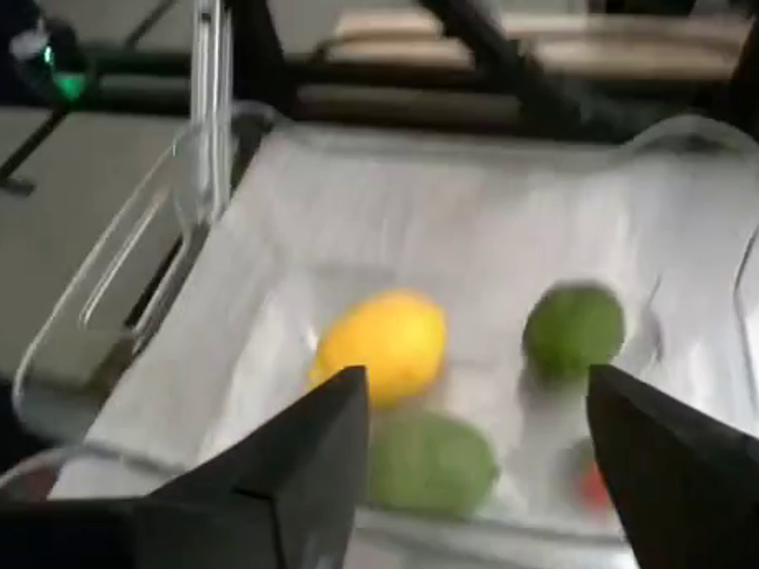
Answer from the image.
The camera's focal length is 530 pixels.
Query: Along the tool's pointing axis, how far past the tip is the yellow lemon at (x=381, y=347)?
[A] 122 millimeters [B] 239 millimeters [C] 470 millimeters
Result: A
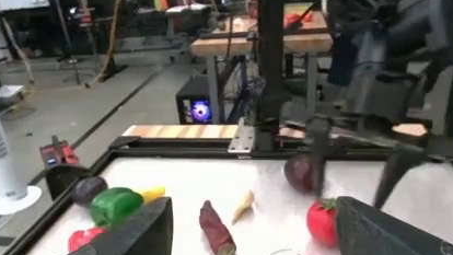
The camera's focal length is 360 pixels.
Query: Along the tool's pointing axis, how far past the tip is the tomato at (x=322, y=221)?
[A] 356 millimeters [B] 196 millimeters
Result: A
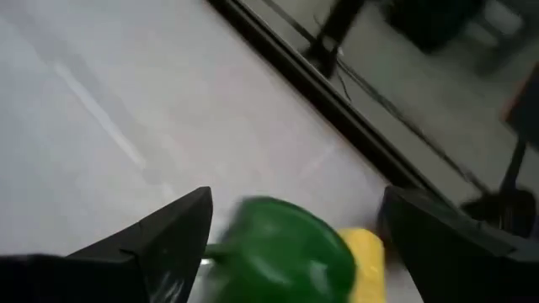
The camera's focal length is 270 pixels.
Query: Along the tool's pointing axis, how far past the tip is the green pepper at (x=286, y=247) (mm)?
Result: 16 millimeters
